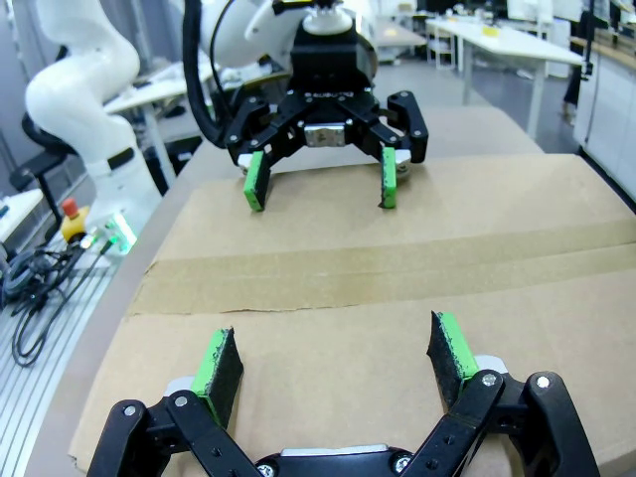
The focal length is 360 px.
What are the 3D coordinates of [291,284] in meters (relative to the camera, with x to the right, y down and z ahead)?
(-0.014, 0.019, 0.188)

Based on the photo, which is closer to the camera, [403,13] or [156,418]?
[156,418]

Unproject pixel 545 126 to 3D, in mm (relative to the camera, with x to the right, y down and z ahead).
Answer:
(1911, -1019, 2508)

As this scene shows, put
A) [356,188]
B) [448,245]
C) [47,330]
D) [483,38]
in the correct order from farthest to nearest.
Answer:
[483,38]
[47,330]
[356,188]
[448,245]

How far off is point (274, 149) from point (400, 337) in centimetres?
17.1

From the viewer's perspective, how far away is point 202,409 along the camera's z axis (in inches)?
3.52

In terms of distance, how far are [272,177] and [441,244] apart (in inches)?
5.69

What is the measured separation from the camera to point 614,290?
0.144m

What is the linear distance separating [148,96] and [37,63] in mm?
1878

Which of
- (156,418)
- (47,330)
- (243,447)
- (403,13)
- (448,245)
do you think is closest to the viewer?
(156,418)

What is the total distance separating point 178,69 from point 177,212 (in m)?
1.769

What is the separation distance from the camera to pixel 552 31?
3.261 metres

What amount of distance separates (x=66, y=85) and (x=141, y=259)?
310 millimetres

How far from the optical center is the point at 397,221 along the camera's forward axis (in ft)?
0.711

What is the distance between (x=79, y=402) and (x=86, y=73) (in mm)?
489

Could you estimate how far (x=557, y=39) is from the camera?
318.9 cm

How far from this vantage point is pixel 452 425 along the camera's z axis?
76mm

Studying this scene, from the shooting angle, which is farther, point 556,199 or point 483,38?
point 483,38

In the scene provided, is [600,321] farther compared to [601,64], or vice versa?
[601,64]

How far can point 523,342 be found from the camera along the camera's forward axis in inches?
5.37

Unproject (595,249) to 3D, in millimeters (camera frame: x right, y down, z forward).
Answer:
(165, 1, 170)

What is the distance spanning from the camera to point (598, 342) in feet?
0.417

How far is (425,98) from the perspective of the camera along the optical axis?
2713mm
